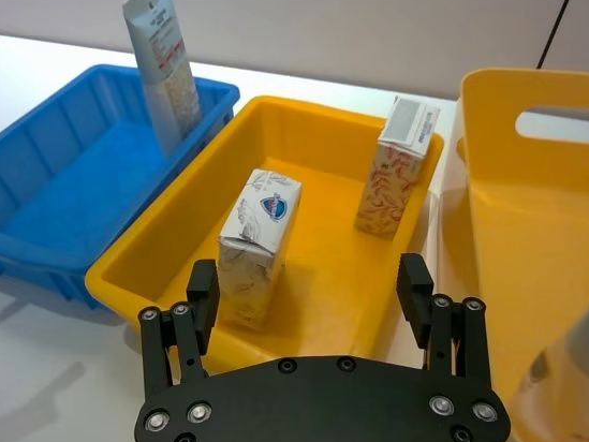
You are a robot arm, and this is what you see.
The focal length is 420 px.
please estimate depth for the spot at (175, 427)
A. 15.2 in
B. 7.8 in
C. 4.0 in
C. 4.0 in
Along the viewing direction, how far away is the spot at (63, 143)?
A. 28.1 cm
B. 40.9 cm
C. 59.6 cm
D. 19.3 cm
B. 40.9 cm
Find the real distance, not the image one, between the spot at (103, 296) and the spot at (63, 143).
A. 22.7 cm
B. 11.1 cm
A. 22.7 cm
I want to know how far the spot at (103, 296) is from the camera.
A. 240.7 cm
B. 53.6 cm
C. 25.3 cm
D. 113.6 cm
C. 25.3 cm
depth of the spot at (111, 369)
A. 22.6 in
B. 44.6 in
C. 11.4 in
C. 11.4 in
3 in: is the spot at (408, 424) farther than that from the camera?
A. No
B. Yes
B. Yes
